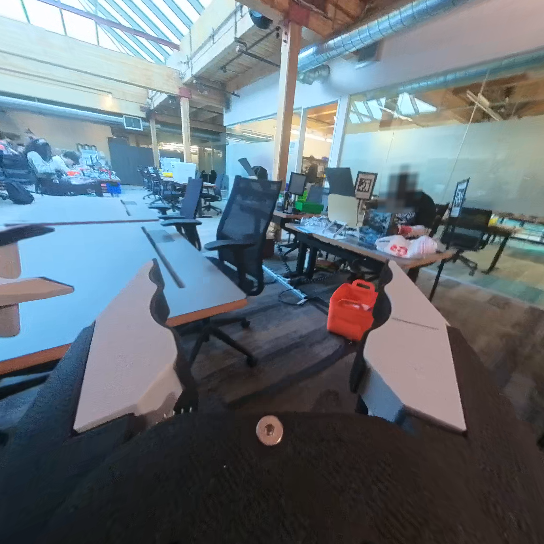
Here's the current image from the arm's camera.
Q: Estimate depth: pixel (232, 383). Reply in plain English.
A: The distance from the camera to pixel (232, 383) is 1.294 metres.
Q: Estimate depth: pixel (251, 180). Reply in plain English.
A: The distance from the camera to pixel (251, 180) is 1.373 metres.
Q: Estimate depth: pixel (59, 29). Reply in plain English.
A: The distance from the camera to pixel (59, 29) is 4.527 metres.
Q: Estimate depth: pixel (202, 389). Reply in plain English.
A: The distance from the camera to pixel (202, 389) is 1.238 metres.
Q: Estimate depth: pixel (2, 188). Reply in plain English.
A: The distance from the camera to pixel (2, 188) is 4.708 metres.
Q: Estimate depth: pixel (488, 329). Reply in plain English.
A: The distance from the camera to pixel (488, 329) is 2.054 metres.
